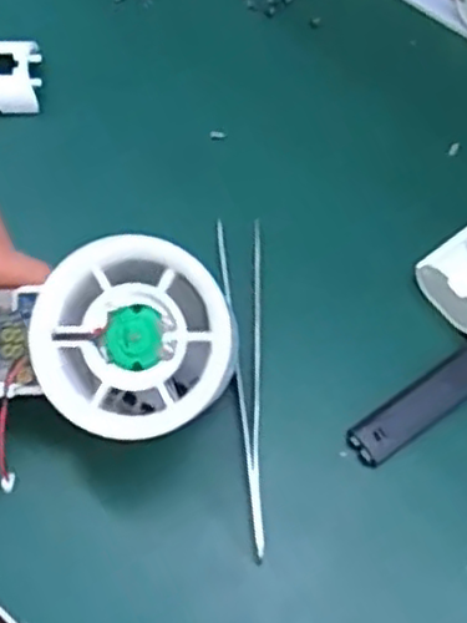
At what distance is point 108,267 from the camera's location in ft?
0.811

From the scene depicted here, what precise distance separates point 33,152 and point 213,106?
3.09 inches

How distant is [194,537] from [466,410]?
0.104 metres

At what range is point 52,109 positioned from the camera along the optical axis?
34.7 cm

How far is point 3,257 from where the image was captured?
10.26 inches

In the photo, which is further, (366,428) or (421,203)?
(421,203)

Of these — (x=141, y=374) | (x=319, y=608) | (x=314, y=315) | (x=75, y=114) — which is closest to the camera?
(x=141, y=374)

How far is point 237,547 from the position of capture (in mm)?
281

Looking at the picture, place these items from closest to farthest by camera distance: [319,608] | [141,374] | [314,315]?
[141,374]
[319,608]
[314,315]

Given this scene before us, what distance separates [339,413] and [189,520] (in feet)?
0.206

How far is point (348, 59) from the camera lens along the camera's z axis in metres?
0.365

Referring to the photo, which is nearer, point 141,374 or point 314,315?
point 141,374

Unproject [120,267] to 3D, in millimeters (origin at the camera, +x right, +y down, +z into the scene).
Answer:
(-34, -13, 249)

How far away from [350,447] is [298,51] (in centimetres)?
17.6

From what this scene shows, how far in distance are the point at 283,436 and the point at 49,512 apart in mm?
83

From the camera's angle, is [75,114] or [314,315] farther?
[75,114]

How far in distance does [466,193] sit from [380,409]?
95 mm

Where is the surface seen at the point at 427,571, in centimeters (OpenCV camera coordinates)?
(6.3, 8.4, 28.3)

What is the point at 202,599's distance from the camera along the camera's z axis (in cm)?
27.5

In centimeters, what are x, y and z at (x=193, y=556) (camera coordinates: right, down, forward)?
(-1.3, 7.9, 28.1)

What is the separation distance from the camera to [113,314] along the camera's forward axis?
0.830ft

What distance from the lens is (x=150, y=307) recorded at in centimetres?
25.2

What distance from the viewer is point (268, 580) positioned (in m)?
0.278
